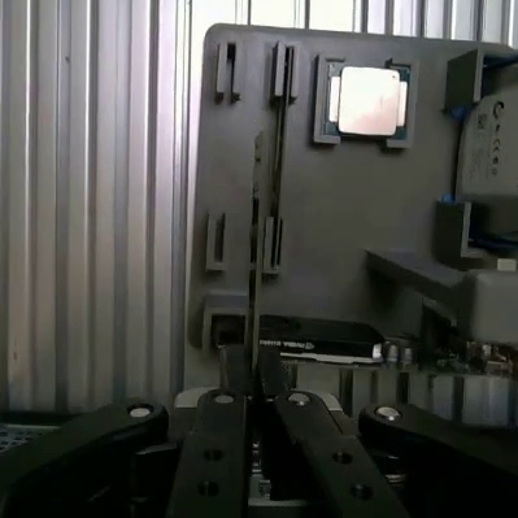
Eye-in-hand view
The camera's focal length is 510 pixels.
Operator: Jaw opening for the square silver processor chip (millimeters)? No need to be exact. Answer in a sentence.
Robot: I'd put it at 48 mm.
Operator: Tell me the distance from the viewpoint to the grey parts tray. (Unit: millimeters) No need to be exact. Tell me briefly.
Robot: About 337 mm from the camera.
